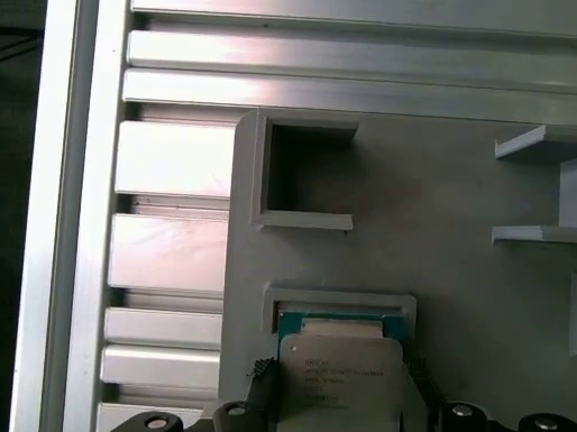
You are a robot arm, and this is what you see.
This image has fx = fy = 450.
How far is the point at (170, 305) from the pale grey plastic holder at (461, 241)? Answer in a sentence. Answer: In the real scene, the point at (170, 305) and the pale grey plastic holder at (461, 241) are separated by 0.125 m, point to point.
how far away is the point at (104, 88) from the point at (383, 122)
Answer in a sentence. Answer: From the point at (383, 122) to the point at (104, 88) it is 0.120 m.
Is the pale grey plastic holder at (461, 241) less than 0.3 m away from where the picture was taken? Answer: Yes.
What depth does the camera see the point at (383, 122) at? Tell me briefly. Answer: The point at (383, 122) is at a depth of 0.181 m.
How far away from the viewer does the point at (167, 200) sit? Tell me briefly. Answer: The camera depth at the point at (167, 200) is 0.195 m.
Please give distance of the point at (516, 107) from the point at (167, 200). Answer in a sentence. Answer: The Euclidean distance from the point at (516, 107) to the point at (167, 200) measures 0.155 m.
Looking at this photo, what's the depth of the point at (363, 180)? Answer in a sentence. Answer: In this image, the depth of the point at (363, 180) is roughly 0.181 m.
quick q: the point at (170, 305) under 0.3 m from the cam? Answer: Yes.
